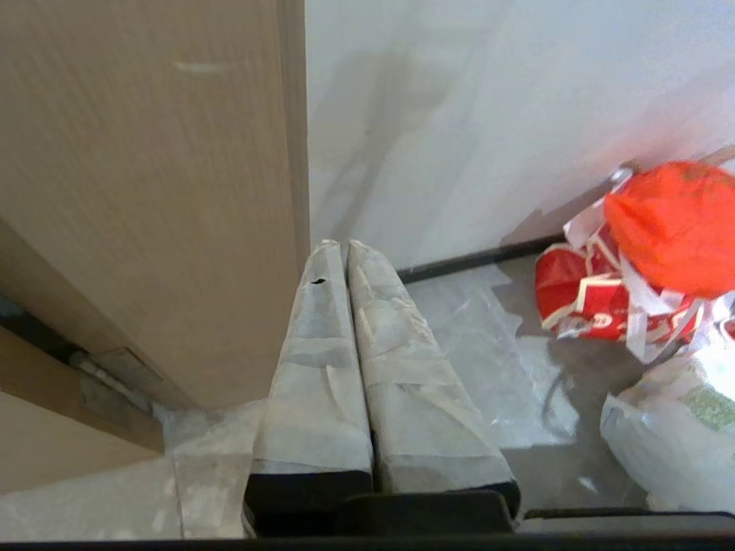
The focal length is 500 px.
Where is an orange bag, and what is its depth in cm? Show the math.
Position in the image: (682, 213)
Opposite edges: (681, 161), (712, 298)
Span in the image = sqrt((712 - 681)^2 + (298 - 161)^2) = 140 px
Actual span ≈ 19.5 cm
Distance from the camera = focal length * actual span / span in the image = 500 * 19.5 / 140 = 69.6 cm
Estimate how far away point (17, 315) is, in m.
0.43
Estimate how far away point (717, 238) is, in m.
0.63
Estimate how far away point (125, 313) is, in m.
0.45
